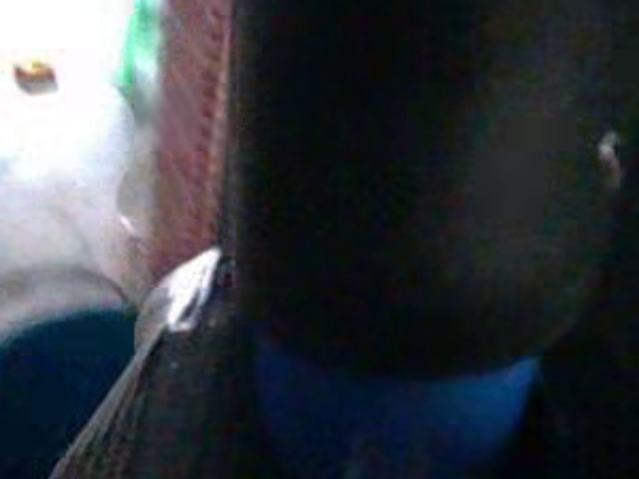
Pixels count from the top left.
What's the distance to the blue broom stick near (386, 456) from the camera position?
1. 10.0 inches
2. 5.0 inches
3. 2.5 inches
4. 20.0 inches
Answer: 3.
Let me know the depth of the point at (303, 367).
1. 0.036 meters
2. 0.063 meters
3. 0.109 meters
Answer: 2.
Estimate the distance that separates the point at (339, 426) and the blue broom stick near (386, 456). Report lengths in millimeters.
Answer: 4 millimeters.
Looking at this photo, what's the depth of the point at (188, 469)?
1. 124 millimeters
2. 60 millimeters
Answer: 2.
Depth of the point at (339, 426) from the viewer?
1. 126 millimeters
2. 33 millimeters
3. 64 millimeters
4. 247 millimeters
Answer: 3.
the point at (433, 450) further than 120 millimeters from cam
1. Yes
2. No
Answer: 2.
